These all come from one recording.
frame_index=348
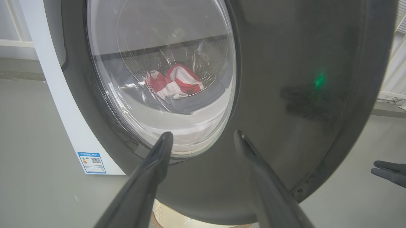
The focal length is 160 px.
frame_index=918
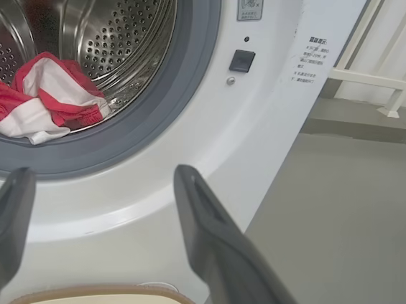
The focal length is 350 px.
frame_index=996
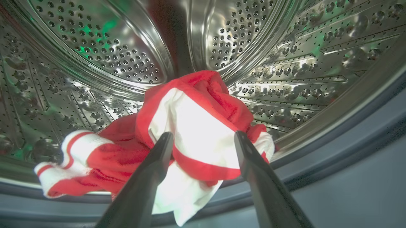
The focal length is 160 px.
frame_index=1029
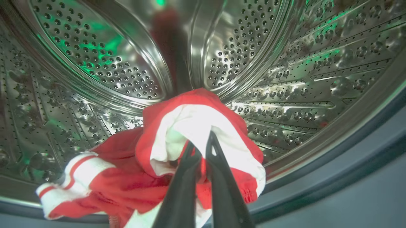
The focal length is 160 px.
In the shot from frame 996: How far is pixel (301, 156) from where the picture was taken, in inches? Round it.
5 inches
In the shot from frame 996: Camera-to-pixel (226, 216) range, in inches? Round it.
6 inches
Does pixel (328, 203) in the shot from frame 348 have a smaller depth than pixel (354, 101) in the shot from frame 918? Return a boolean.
true
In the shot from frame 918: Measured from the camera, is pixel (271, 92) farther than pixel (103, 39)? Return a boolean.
false
